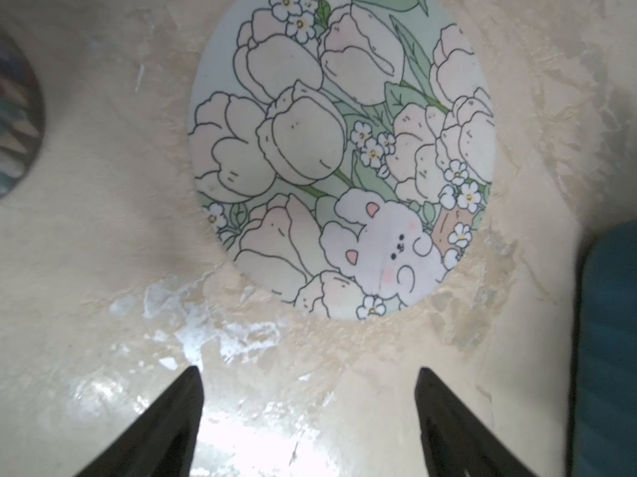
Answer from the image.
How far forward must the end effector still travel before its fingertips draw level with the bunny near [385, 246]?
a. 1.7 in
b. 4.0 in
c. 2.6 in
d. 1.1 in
c

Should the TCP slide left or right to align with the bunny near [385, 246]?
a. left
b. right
b

